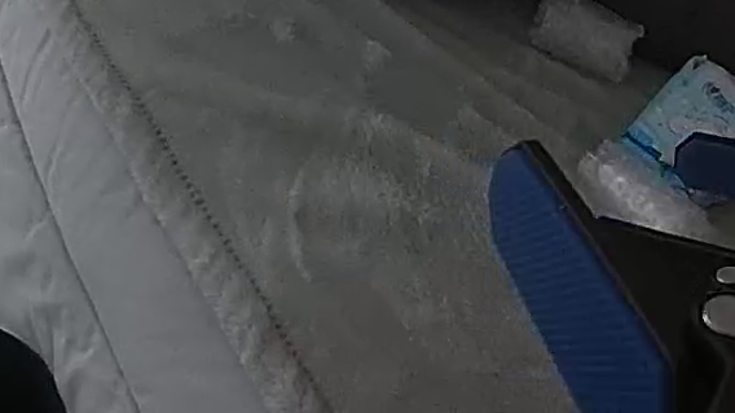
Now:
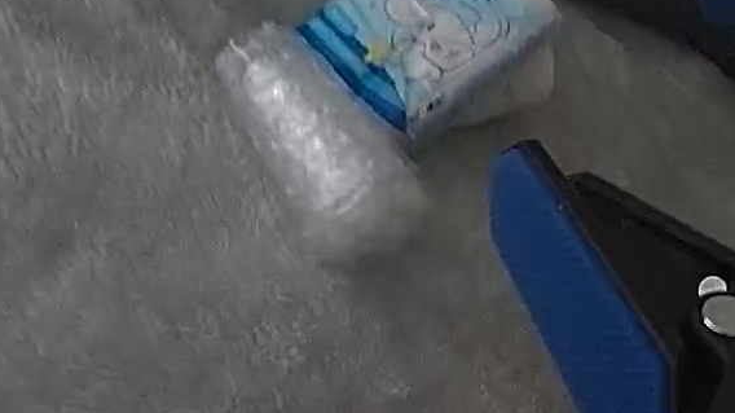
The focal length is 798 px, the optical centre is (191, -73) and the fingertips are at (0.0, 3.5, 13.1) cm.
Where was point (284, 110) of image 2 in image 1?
[629, 188]
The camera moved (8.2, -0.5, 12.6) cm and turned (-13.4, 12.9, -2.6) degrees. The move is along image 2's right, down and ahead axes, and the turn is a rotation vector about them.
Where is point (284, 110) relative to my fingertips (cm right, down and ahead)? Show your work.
In image 1: (629, 188)
Lens distortion: too large to triangulate
Depth by eye ~ 20.0 cm
Right of the camera = (x - centre x) * depth / focal length = (284 - 191) * 20.0 / 798 = 2.3 cm
Down from the camera = (y - centre y) * depth / focal length = (110 - (-73)) * 20.0 / 798 = 4.6 cm
Offset = (right, down, depth) - fingertips = (2.3, 4.6, 20.0) - (0.0, 3.5, 13.1) = (2.3, 1.1, 6.9) cm
Between the fingers? no
